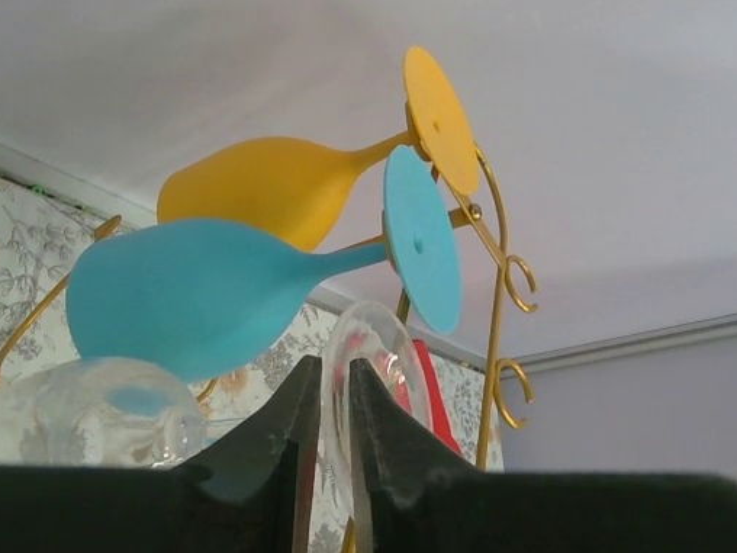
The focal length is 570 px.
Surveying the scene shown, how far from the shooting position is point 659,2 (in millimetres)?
348

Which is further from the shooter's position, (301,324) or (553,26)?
(301,324)

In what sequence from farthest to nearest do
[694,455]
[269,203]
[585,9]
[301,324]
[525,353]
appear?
1. [525,353]
2. [694,455]
3. [301,324]
4. [585,9]
5. [269,203]

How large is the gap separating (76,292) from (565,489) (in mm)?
267

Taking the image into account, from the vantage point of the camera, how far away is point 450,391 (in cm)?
91.8

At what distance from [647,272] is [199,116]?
1.903 ft

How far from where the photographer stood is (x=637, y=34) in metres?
0.369

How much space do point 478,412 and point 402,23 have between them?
75.0cm

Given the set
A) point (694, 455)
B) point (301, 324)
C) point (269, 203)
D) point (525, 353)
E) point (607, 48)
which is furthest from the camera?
point (525, 353)

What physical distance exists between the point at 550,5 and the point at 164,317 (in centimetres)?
28.7

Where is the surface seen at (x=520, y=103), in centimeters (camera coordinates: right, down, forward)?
(11.1, -12.7, 42.4)

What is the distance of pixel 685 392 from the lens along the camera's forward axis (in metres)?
0.916

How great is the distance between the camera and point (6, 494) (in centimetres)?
3.1

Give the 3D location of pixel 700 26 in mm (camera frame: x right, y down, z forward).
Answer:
(209, -157, 368)

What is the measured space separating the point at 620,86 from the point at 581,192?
0.145 metres

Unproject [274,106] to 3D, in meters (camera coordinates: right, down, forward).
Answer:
(-0.069, -0.125, 0.416)

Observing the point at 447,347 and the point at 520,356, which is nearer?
the point at 447,347

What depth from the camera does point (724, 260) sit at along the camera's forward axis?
704 mm

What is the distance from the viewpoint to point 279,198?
29.3cm

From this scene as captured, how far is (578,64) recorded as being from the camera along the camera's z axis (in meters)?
0.391

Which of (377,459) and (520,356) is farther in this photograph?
(520,356)

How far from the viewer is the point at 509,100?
42.2 centimetres

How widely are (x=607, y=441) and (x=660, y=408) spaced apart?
0.102 m
